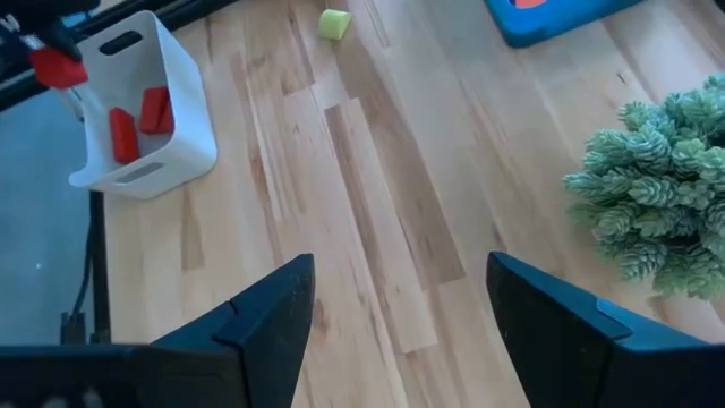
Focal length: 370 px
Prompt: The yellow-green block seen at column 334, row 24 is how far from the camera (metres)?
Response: Approx. 0.447m

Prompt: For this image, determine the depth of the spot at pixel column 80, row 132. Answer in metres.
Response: Approx. 0.523m

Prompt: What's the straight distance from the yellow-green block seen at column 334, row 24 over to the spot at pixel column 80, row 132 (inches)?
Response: Approx. 15.7in

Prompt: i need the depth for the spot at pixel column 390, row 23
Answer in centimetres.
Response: Approx. 44.5cm

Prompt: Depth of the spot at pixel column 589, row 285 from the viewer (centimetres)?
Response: Approx. 32.2cm

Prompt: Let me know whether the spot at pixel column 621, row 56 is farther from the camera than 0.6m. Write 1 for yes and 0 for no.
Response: 0

